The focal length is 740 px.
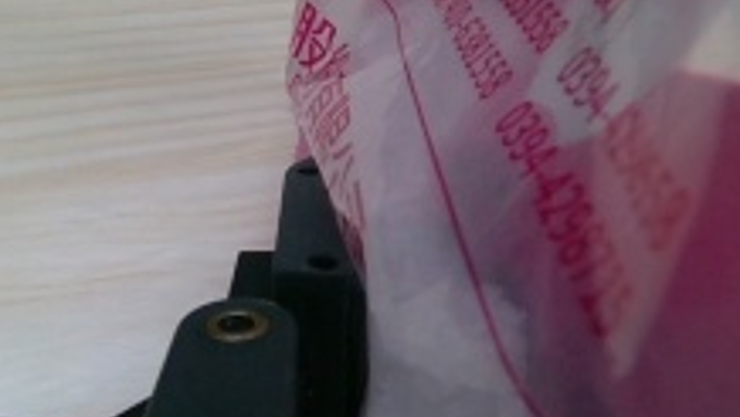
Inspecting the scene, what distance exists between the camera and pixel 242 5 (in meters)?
0.209

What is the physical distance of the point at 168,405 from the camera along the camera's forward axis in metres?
0.063

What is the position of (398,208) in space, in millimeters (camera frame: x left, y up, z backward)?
(-4, 0, -94)

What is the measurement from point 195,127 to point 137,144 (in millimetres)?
15

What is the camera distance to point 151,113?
0.179 m

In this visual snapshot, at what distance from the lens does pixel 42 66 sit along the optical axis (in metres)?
0.181

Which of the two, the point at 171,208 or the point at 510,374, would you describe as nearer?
the point at 510,374

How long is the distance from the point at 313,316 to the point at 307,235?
0.044ft

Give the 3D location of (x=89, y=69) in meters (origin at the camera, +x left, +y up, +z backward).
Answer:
(0.070, 0.035, -0.184)

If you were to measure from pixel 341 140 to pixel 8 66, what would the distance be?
11.2 centimetres

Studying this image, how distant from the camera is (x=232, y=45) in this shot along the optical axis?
0.649 ft

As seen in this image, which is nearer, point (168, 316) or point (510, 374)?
point (510, 374)

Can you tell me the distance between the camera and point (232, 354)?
0.071 metres

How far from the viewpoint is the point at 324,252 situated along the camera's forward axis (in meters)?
0.092

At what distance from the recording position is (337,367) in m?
0.083

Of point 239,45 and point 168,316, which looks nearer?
point 168,316
